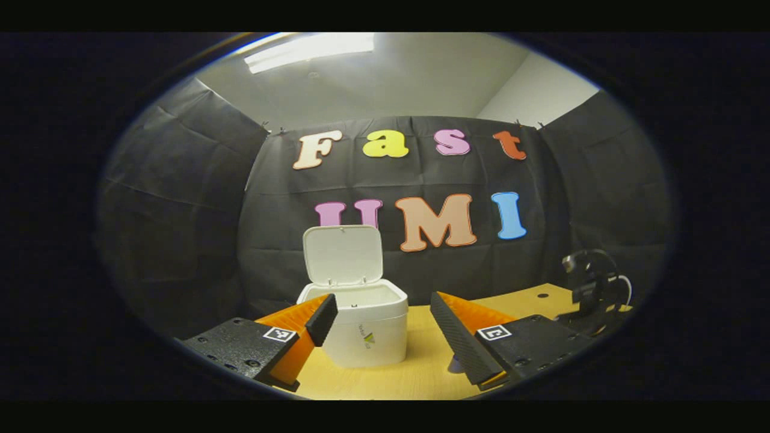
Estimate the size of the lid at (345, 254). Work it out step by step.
Actual size ≈ 19.4 cm
Edges: (304, 256), (382, 254)
Size in the image = sqrt((382 - 304)^2 + (256 - 254)^2) = 78 px
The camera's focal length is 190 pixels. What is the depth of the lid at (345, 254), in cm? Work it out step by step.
Distance from the camera = focal length * actual size / size in the image = 190 * 19.4 / 78 = 47.3 cm
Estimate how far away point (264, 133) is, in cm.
95.3
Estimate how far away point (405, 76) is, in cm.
142.0
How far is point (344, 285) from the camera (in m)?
0.452
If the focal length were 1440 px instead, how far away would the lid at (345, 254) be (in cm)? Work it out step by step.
Distance from the camera = focal length * actual size / size in the image = 1440 * 19.4 / 78 = 358.2 cm
